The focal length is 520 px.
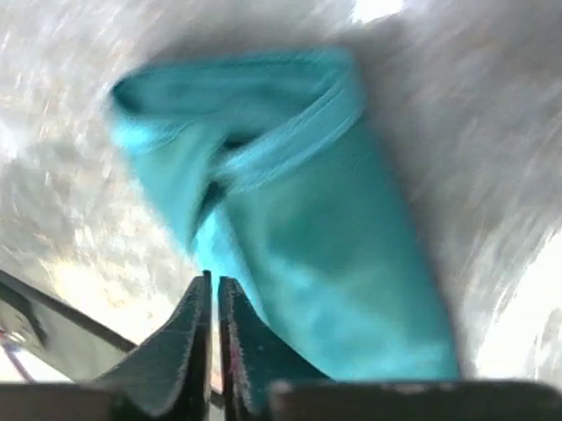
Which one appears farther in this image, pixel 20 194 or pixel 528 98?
pixel 20 194

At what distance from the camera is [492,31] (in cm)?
10.6

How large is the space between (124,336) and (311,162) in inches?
8.95

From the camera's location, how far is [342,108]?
12.1 cm

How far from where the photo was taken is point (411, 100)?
123 millimetres

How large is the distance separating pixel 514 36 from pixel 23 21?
0.494 feet

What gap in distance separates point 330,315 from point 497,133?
0.063 metres

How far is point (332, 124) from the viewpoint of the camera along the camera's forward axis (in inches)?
4.77

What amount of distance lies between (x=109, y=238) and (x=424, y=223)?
5.95 inches

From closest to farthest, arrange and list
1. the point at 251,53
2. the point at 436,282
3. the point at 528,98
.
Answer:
1. the point at 528,98
2. the point at 251,53
3. the point at 436,282

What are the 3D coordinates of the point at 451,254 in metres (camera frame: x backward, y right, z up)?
(-0.147, 0.046, -0.012)

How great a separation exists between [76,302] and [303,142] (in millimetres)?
243

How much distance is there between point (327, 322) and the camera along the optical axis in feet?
0.485

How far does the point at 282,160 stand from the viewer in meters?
0.123

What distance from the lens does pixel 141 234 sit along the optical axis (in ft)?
0.725

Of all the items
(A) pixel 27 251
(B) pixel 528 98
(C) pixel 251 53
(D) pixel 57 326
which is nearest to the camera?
(B) pixel 528 98

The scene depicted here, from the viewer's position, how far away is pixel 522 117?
11.4 centimetres

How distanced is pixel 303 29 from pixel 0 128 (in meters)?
0.165

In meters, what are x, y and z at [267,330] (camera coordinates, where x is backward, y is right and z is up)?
(-0.101, -0.003, -0.023)

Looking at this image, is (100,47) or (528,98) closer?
(528,98)

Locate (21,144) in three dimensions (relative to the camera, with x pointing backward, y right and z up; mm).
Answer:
(-222, -116, 30)

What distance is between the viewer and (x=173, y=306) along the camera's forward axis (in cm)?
24.9
